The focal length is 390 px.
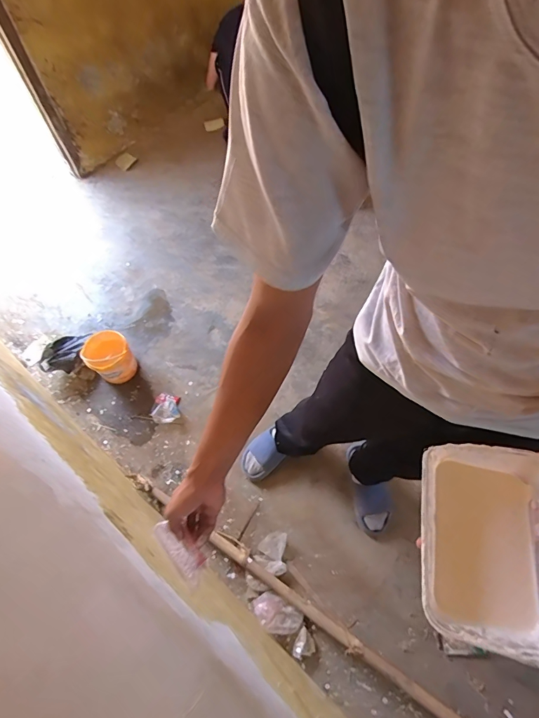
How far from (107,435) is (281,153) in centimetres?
130.5

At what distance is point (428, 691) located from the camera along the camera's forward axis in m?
1.030

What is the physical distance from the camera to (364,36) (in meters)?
0.199

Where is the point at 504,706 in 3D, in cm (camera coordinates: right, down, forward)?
(61.4, 90.7, 102.2)

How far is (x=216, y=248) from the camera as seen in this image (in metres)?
1.749

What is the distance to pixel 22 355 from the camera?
58.52 inches

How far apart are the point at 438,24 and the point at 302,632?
1305 millimetres

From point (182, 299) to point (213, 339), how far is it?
0.235 metres

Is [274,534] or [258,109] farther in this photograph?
[274,534]

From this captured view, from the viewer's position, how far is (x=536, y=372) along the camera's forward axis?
39.5 cm

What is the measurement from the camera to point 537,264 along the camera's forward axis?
280 millimetres

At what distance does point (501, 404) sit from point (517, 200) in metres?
0.282

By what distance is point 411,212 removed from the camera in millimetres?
285

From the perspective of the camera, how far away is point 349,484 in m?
1.277

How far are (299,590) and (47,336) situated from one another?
128.6 cm

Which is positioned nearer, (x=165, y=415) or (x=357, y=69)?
(x=357, y=69)

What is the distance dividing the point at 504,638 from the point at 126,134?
2.351 metres

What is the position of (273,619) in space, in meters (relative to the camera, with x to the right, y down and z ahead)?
(0.011, 0.728, 1.094)

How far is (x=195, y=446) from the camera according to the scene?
1346mm

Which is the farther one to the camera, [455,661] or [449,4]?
[455,661]

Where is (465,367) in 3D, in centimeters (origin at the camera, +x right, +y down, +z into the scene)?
(21.3, 0.9, 42.6)

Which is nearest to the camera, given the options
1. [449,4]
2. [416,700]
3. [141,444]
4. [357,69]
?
[449,4]

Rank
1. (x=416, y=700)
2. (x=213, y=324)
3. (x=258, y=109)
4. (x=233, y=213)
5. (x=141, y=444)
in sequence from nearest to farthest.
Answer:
(x=258, y=109)
(x=233, y=213)
(x=416, y=700)
(x=141, y=444)
(x=213, y=324)
